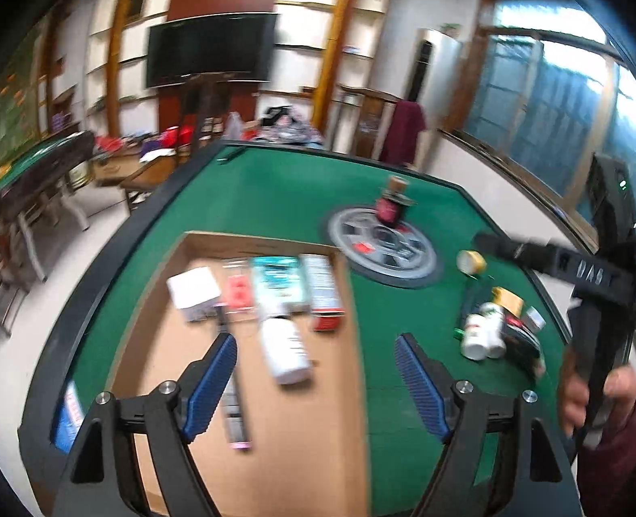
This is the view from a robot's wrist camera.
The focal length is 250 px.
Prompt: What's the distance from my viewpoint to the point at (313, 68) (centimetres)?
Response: 173.0

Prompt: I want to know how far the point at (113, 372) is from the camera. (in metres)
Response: 0.140

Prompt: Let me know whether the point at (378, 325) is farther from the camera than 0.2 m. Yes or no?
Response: Yes

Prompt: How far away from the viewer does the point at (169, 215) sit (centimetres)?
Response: 36.1

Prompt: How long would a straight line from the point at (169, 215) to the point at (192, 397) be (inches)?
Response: 15.0

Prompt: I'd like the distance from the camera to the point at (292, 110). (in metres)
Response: 1.647

